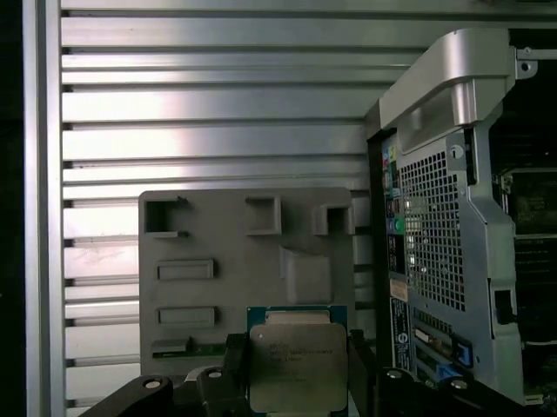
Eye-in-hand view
> i need the depth for the counter at (218, 95)
Give it in inches. Round it.
14
> Length of the straight line joining the spot at pixel (276, 123) and the spot at pixel (295, 17), in inches? Round it.
5
> Camera distance of the grey fixture plate at (218, 252), in inches? Round it.
14
> What is the true 3D distance from the grey fixture plate at (218, 252) to the spot at pixel (249, 369), in inches? Round it.
8
> I need the actual distance from the spot at pixel (138, 142) to the counter at (218, 95), not the on-screen one. Give it in inches. Round it.
4
> How far is the spot at pixel (276, 123) from me, looking through this camera, in inches? Round it.
14
> Measured from the camera, is the spot at pixel (138, 142) farther than the spot at pixel (275, 369)? (yes/no)
Yes.
> From the spot at pixel (343, 291), how far is the spot at pixel (232, 256), in inches? Round it.
5
